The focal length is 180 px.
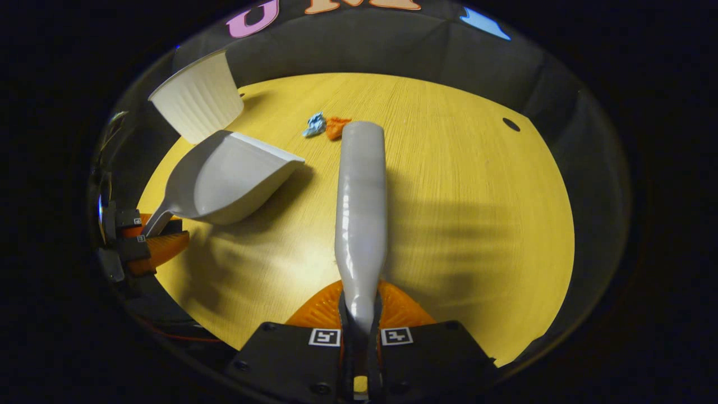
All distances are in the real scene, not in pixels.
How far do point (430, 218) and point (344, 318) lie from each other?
135 mm

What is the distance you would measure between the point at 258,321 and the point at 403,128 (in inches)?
13.18

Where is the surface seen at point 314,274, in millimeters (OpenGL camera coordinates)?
(-38, -60, -171)

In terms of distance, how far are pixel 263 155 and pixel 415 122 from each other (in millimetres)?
220

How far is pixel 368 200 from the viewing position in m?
0.115

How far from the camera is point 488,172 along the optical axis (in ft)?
0.612

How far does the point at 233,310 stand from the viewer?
165 mm

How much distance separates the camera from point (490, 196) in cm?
17.6

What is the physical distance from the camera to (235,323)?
0.159 meters

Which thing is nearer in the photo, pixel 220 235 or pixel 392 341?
pixel 392 341

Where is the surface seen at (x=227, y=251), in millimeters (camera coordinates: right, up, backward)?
(-160, -46, -190)

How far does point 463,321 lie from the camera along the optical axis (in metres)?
0.134

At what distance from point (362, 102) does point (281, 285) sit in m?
0.325

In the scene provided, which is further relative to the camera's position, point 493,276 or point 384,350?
point 493,276

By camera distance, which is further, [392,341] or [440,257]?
[440,257]

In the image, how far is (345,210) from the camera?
11.3 cm

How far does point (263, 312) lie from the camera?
162 millimetres

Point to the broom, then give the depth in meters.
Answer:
[362, 207], 0.114 meters
